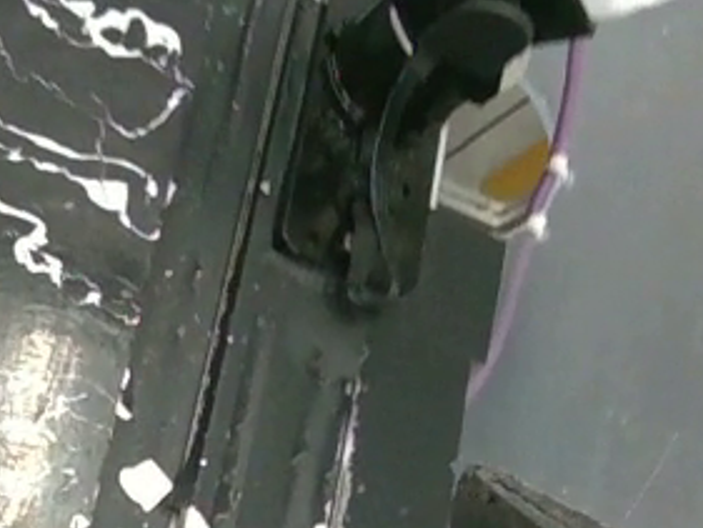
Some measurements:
* **the surface at column 243, row 171 vs the surface at column 644, row 334 nearer:** surface at column 243, row 171
* **deeper of the surface at column 191, row 306 and the surface at column 696, row 223:** surface at column 696, row 223
* **the surface at column 26, row 38 distance from viewpoint (cm):** 44.4
* **lens-to-surface at column 446, row 474 distance (cm):** 48.7
* **depth reading for the surface at column 298, row 376 (cm):** 46.8
